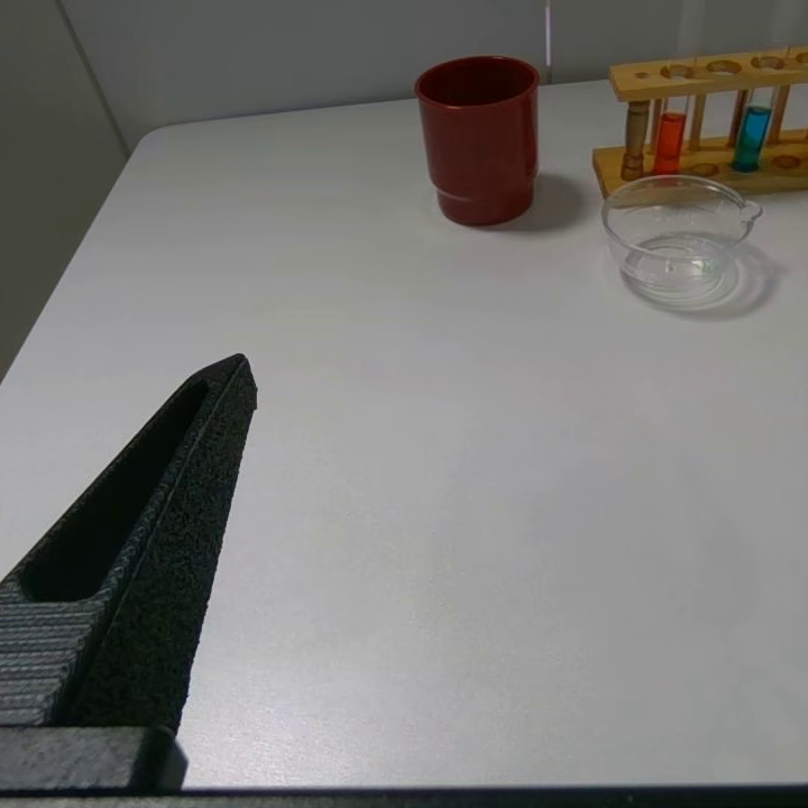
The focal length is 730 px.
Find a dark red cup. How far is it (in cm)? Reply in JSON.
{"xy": [476, 175], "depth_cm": 47.6}
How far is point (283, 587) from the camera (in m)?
0.320
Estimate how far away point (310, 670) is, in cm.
29.2
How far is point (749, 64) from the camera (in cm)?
45.2
